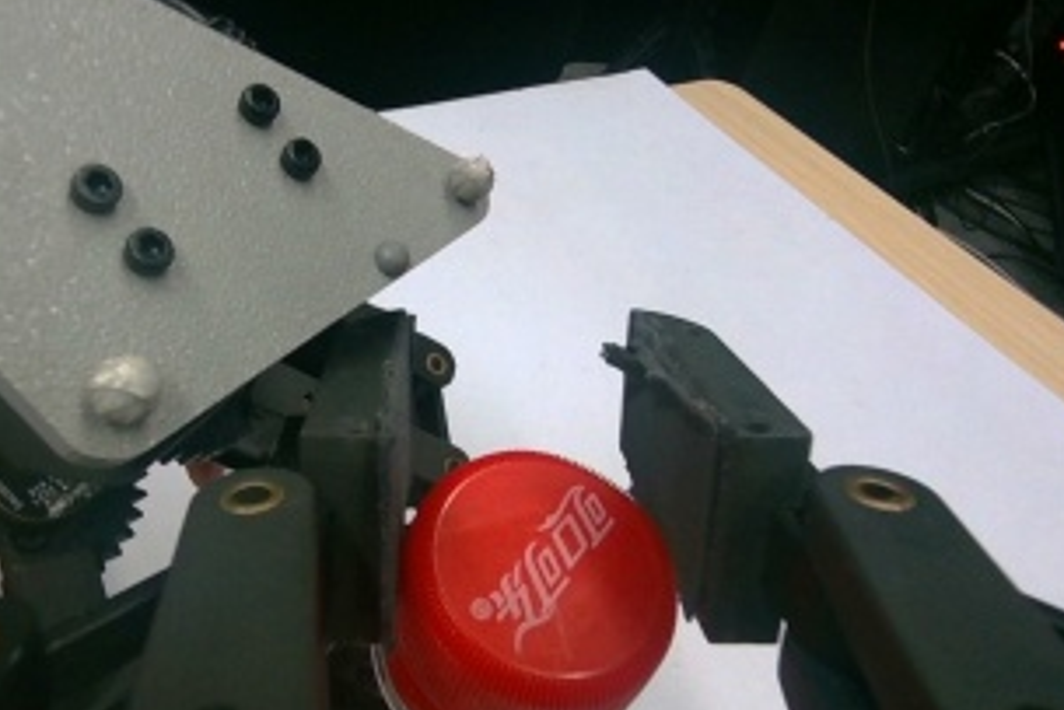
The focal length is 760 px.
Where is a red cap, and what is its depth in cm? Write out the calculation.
Location: (537, 617)
Edges: (400, 599), (673, 599)
Span in pixels = 673 - 400 = 273 px
True span ~ 3.4 cm
Distance from the camera = focal length * true span / span in pixels = 760 * 3.4 / 273 = 9.5 cm
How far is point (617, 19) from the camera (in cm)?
147.0
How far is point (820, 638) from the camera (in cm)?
8.0
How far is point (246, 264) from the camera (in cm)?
6.6
